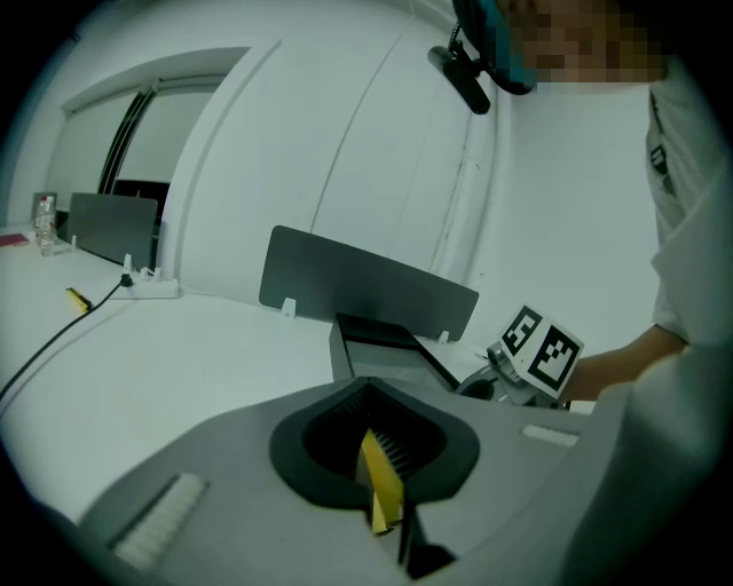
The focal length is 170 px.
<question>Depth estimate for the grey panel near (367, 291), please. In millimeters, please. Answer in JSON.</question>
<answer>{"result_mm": 541}</answer>
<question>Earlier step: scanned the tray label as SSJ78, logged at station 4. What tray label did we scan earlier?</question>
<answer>The tray label scanned earlier was SSJ78.</answer>
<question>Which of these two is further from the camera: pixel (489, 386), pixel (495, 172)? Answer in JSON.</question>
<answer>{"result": "pixel (495, 172)"}</answer>
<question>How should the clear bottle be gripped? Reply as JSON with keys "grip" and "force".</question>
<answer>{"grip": "around the sides of the body, kept upright", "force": "light, so the plastic doesn't crush"}</answer>
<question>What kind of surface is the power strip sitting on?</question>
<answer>A white tabletop</answer>
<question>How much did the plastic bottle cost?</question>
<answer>Can't tell from the photo</answer>
